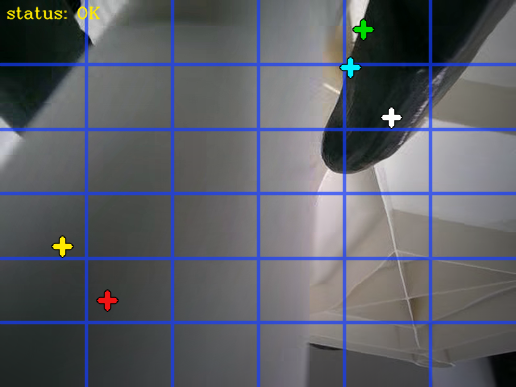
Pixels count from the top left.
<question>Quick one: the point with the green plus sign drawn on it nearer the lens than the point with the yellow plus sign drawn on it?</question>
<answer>no</answer>
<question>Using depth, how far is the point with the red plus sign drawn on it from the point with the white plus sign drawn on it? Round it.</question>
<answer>about 6 cm</answer>
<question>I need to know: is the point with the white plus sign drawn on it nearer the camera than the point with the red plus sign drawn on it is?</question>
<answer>no</answer>
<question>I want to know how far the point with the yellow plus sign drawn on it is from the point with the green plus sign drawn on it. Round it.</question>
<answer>about 7 cm</answer>
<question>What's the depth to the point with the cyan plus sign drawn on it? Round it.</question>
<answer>about 8 cm</answer>
